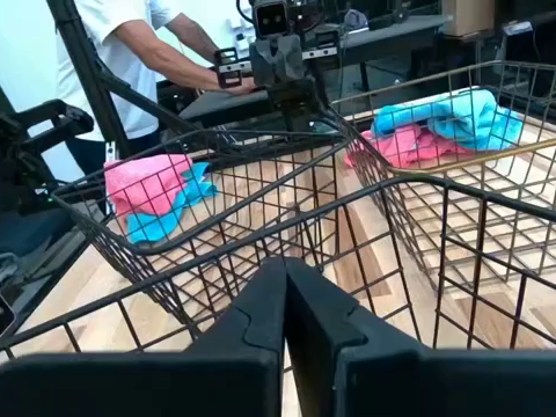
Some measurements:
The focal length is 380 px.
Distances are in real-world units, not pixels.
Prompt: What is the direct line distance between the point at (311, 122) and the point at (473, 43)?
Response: Approx. 2103mm.

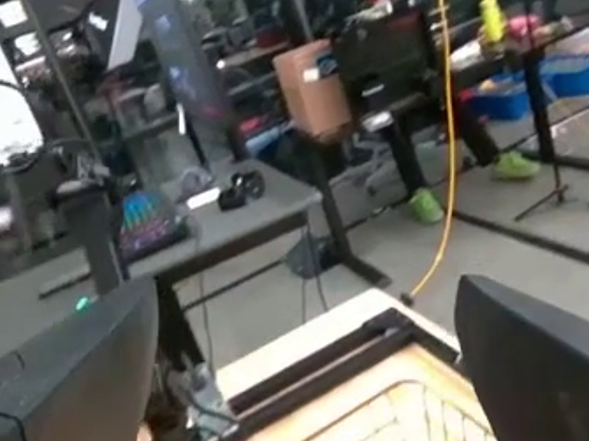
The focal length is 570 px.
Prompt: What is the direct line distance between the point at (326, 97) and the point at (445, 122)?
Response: Approx. 651mm.

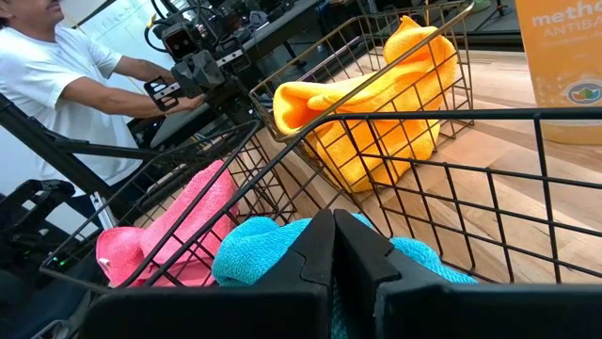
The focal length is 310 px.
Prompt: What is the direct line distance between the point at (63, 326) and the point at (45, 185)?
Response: Approx. 1258mm.

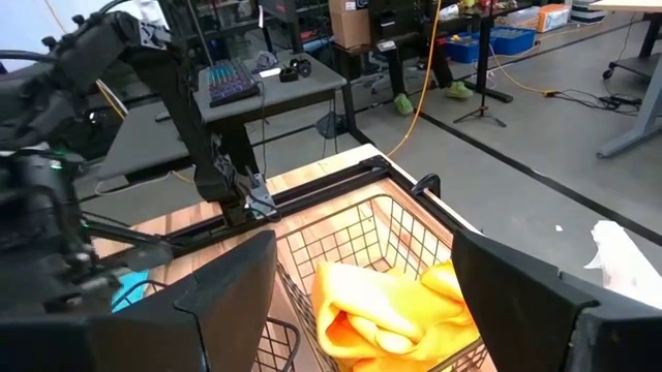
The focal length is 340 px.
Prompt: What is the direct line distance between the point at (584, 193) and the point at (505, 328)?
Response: Approx. 2360mm.

